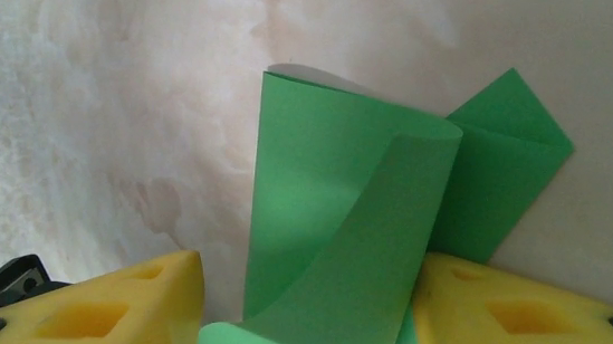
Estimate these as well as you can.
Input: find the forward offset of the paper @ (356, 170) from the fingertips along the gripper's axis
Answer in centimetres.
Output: 1.8 cm.
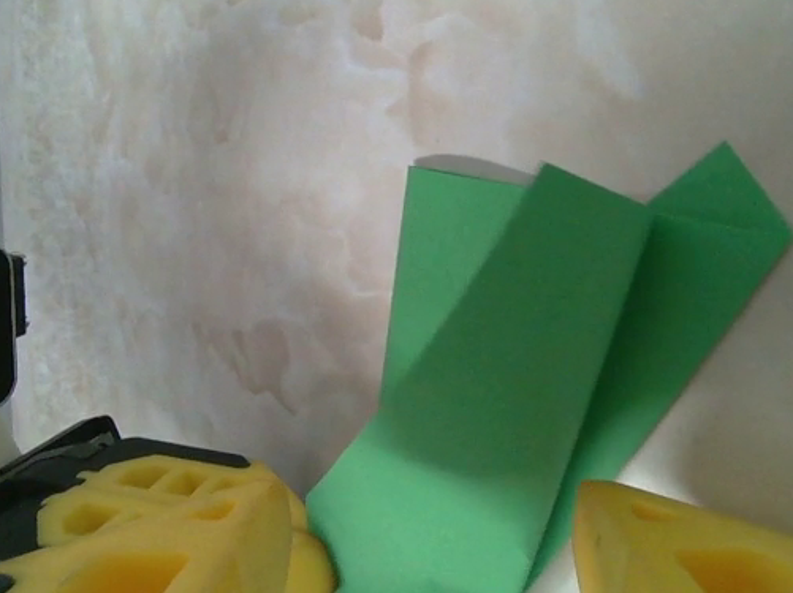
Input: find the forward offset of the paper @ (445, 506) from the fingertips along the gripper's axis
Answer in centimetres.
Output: 1.5 cm.
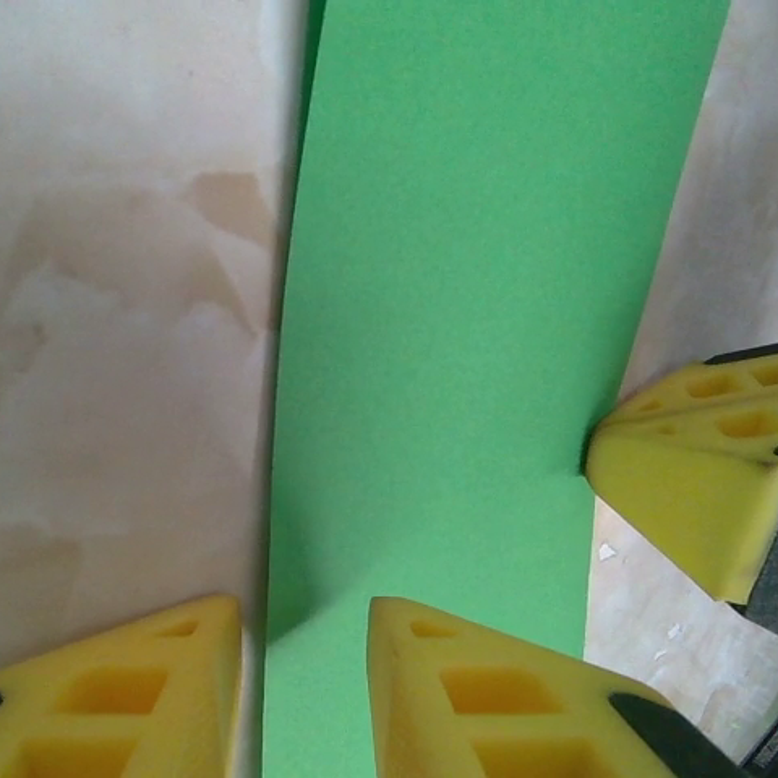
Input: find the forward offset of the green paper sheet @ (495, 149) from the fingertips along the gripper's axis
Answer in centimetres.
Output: 3.8 cm.
